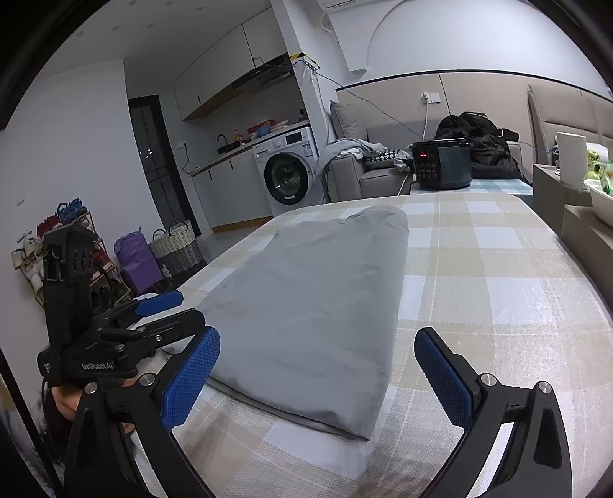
Please estimate how far the spot at (263, 286) lies from the spot at (348, 182).
1. 1.1 m
2. 0.7 m
3. 1.6 m
Answer: 3
Give me the range from the camera to the spot at (174, 113).
1. 0.5 m
2. 1.1 m
3. 0.2 m
4. 2.3 m
Answer: 4
depth check: the spot at (318, 144) vs the spot at (241, 197), which is farther
1. the spot at (241, 197)
2. the spot at (318, 144)
Answer: 1
What depth would a depth sensor at the camera report for the spot at (491, 177)?
1. 0.6 m
2. 0.9 m
3. 0.4 m
Answer: 2
